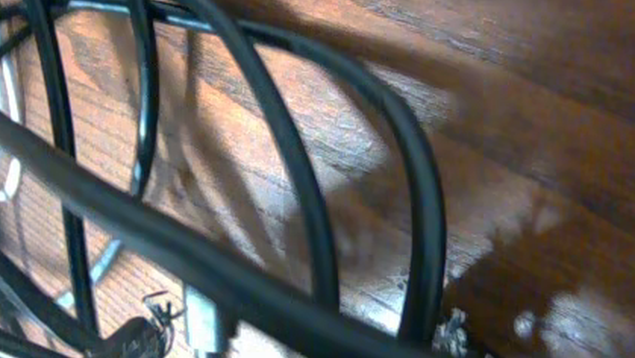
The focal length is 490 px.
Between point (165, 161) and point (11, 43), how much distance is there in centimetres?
7.1

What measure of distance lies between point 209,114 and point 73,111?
0.180ft

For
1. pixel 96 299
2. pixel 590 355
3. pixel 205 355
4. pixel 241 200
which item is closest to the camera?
pixel 590 355

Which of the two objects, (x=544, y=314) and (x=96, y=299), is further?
(x=96, y=299)

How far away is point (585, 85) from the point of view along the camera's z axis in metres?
0.075

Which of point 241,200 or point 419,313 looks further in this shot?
point 241,200

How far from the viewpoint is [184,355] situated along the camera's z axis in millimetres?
142

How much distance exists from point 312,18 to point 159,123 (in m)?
0.051

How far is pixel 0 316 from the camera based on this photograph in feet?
0.669

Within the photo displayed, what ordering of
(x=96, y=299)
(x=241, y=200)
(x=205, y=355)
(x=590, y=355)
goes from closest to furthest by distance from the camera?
1. (x=590, y=355)
2. (x=241, y=200)
3. (x=205, y=355)
4. (x=96, y=299)

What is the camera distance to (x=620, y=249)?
0.078 metres

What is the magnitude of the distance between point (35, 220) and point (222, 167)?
0.097 metres

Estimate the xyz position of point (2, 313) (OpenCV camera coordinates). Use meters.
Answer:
(-0.136, 0.058, 0.201)

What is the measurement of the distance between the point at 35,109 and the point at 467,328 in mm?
142

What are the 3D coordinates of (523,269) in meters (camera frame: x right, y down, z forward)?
(0.035, 0.015, 0.086)

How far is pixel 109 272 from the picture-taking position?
151mm

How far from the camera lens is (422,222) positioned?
0.281 feet

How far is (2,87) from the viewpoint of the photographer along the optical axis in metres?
0.156

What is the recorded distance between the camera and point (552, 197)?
0.081 meters

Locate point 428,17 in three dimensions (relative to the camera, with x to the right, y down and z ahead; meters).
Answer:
(0.018, -0.027, 0.084)

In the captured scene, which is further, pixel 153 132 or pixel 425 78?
pixel 153 132

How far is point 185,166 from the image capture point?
0.122 meters
